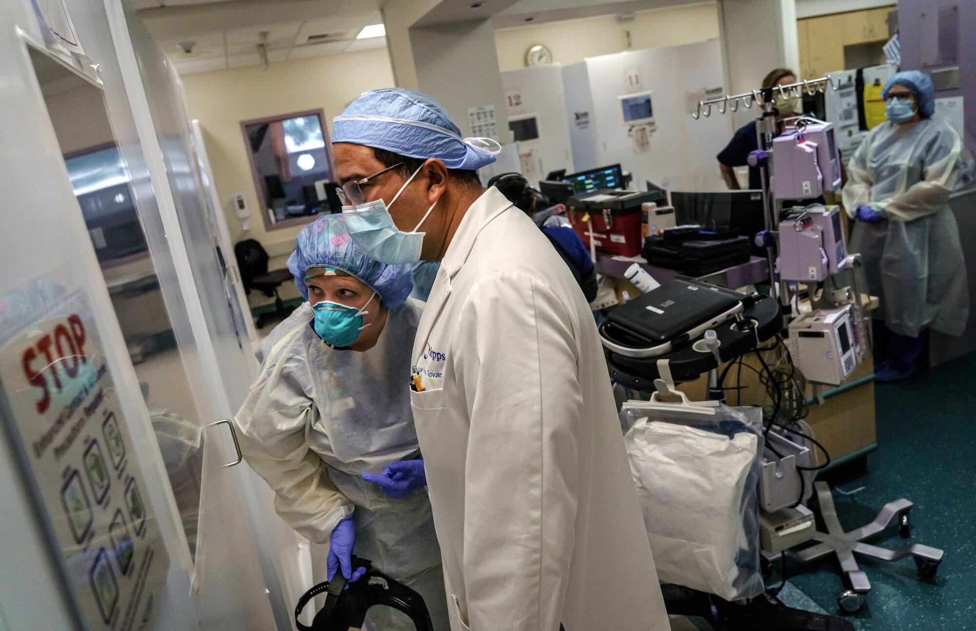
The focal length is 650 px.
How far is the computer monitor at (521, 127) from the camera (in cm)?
641.0
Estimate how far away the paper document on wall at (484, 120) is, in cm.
449.2
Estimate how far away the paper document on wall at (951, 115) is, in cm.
363.5
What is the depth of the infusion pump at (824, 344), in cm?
214.3
